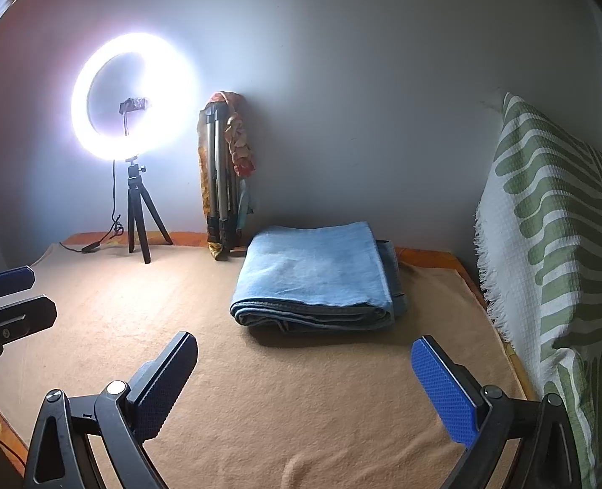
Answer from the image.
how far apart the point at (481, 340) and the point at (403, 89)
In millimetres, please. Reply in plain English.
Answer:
The estimated distance from the point at (403, 89) to the point at (481, 340) is 480 mm.
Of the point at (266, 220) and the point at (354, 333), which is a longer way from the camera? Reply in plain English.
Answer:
Of the point at (266, 220) and the point at (354, 333), the camera is farther from the point at (266, 220).
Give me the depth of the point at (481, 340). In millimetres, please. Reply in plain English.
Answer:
The depth of the point at (481, 340) is 335 mm.
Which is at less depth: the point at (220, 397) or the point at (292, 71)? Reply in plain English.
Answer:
Between the point at (220, 397) and the point at (292, 71), the one closer to the camera is the point at (220, 397).
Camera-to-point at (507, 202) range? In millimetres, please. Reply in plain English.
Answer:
Along the camera's viewing axis, the point at (507, 202) is 343 mm out.
